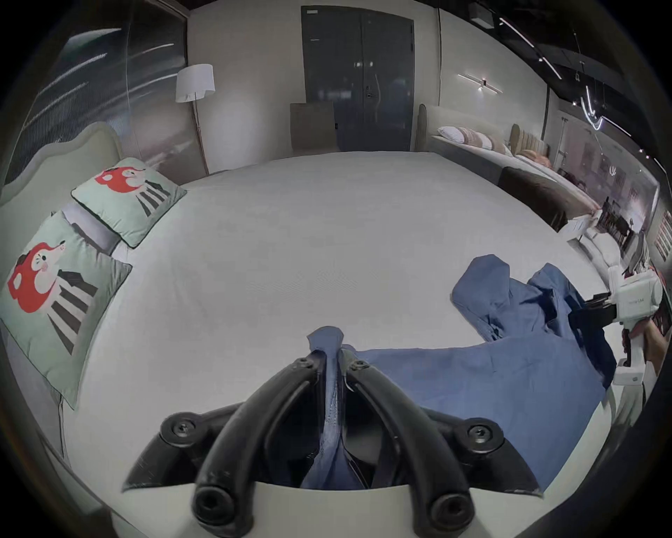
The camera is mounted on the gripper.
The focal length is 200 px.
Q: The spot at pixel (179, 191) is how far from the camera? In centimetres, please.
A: The camera is 66.1 cm from the spot at pixel (179, 191).
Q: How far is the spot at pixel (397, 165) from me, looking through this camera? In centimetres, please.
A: That's 77.1 cm.
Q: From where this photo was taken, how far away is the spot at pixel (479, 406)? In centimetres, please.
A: Roughly 14.1 cm from the viewpoint.
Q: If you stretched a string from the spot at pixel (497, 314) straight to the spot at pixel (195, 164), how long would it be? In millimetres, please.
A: Roughly 2522 mm in a straight line.
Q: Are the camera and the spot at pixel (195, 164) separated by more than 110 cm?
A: yes
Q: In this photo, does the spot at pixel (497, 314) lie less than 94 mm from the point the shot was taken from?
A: no
